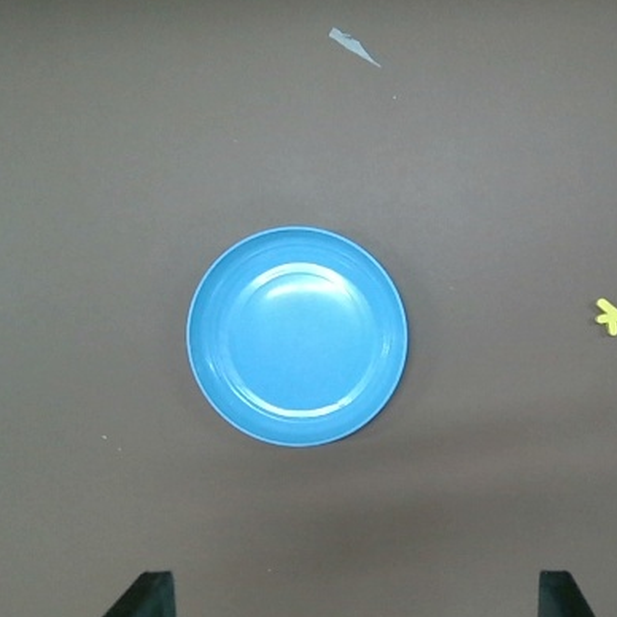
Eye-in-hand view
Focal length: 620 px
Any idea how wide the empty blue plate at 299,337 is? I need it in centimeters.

About 19.8 centimeters across.

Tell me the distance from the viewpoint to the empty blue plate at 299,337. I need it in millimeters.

Approximately 569 millimeters.

